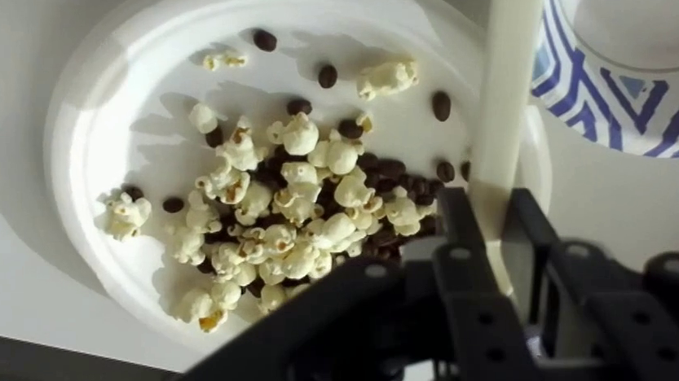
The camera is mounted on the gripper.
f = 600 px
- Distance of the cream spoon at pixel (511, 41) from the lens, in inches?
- About 5.2 in.
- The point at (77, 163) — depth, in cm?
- About 25.6 cm.
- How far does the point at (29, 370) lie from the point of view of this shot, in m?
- About 1.455 m.
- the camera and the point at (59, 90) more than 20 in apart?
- Nope.
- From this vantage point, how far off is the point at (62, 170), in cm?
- About 25.7 cm.
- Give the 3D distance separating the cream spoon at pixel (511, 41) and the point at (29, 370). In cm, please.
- About 158.5 cm.
